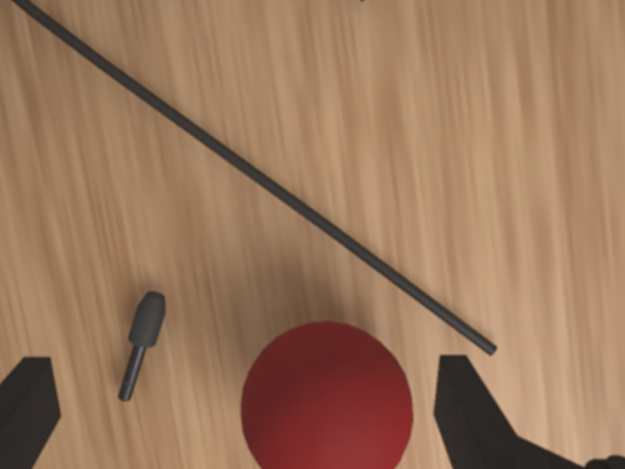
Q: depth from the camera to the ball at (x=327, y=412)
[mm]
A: About 193 mm
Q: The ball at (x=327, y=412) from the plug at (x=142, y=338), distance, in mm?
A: About 100 mm
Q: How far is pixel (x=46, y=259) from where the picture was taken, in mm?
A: About 265 mm
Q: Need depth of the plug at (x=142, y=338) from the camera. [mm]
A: About 252 mm
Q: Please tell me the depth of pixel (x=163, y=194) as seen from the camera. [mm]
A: About 255 mm
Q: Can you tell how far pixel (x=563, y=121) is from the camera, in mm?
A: About 234 mm
